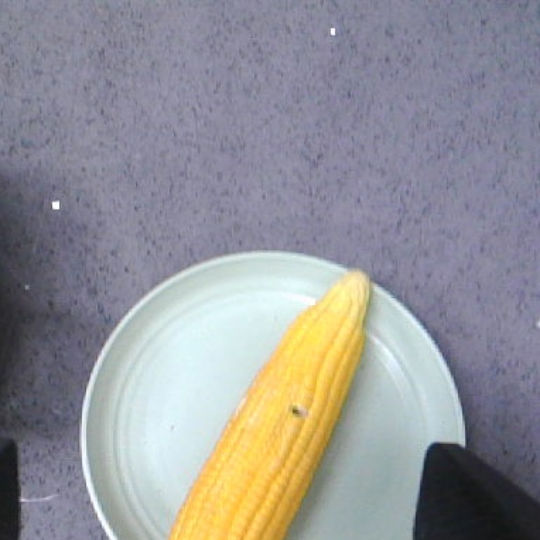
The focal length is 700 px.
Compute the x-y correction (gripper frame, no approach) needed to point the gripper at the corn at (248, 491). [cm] 1.3 centimetres right; 12.2 centimetres down
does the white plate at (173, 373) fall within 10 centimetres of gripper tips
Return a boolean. false
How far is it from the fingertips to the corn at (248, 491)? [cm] 21.3 centimetres
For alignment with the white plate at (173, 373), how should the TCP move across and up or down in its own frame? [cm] 2.6 centimetres left; 9.8 centimetres down
